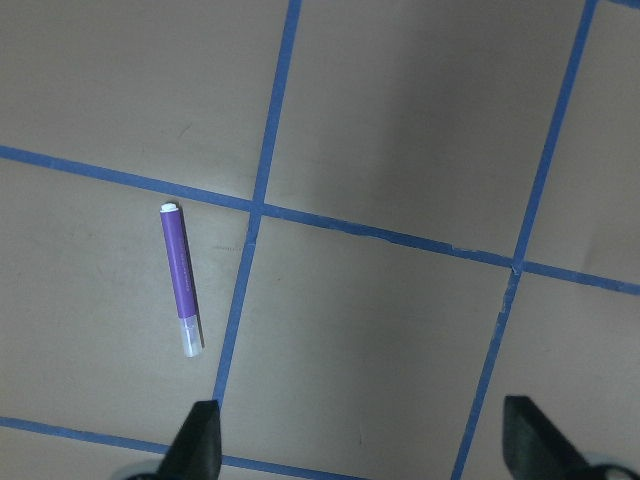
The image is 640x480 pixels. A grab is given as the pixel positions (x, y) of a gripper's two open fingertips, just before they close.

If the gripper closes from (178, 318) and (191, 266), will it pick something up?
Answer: No

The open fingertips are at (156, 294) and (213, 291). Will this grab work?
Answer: Yes

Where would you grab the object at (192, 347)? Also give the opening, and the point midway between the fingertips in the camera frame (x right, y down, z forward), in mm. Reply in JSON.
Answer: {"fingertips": [[161, 282], [204, 277]], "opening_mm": 37, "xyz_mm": [-122, 33, 404]}

